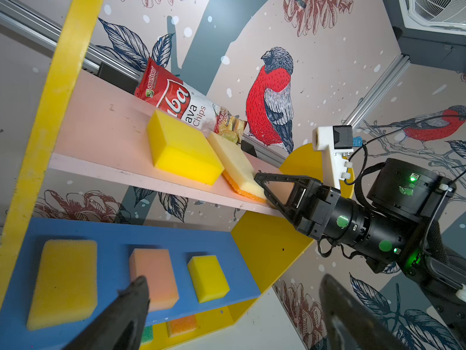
If the coarse yellow sponge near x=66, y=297's image x-coordinate (increasing rightward) were mistakenly reported using the small yellow block near x=211, y=287's, would the value be too small or too large?
too large
Suppose the coarse yellow sponge gets carried past the small yellow block near x=211, y=287 to its far side. Would it go right or left across the image?
right
If this were one lens of a stereo pair, which would show the smaller disparity between left and right images: the coarse yellow sponge or the small yellow block near x=211, y=287?
the small yellow block
If the small yellow block near x=211, y=287 were perfectly sharp in this shot, would any blur on the coarse yellow sponge come from it being behind the focus or in front of the focus?
in front of the focus
